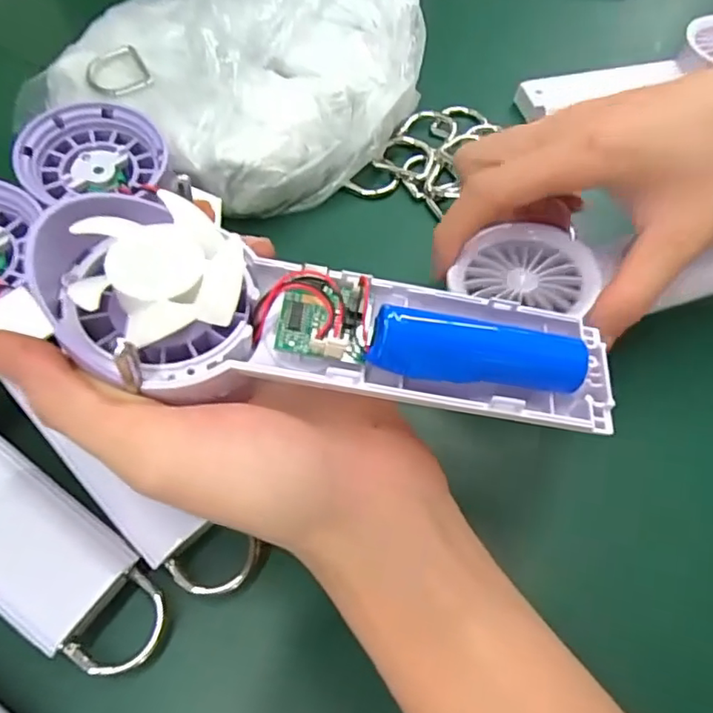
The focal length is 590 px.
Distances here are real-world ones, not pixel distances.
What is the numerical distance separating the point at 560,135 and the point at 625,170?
29 millimetres

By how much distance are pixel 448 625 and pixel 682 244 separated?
16.7 centimetres

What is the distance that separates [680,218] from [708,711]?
19.0 cm

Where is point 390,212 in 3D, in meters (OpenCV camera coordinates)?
(0.020, -0.082, 0.333)

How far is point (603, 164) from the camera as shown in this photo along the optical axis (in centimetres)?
22.0

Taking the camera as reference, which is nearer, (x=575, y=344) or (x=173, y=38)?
(x=575, y=344)

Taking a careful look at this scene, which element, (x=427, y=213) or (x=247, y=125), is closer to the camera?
(x=247, y=125)

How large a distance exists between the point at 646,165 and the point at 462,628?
17.4 centimetres

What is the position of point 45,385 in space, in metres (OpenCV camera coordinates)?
(-0.083, 0.008, 0.157)

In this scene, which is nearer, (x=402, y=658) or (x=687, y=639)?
(x=402, y=658)

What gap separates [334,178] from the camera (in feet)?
1.05

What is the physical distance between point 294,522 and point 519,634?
0.07m

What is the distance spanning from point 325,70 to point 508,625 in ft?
0.94

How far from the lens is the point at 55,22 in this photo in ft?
2.35

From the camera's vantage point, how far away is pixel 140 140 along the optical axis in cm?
27.4

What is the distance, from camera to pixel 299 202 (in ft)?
1.05

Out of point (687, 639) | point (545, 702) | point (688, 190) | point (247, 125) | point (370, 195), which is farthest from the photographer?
point (370, 195)

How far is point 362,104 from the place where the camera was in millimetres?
324

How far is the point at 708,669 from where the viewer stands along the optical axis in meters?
0.24

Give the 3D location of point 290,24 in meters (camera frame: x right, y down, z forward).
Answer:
(-0.036, -0.185, 0.326)

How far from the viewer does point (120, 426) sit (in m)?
0.15

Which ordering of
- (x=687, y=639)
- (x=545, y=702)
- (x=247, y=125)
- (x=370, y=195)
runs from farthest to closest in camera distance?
(x=370, y=195), (x=247, y=125), (x=687, y=639), (x=545, y=702)

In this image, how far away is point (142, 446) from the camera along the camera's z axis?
0.496 feet
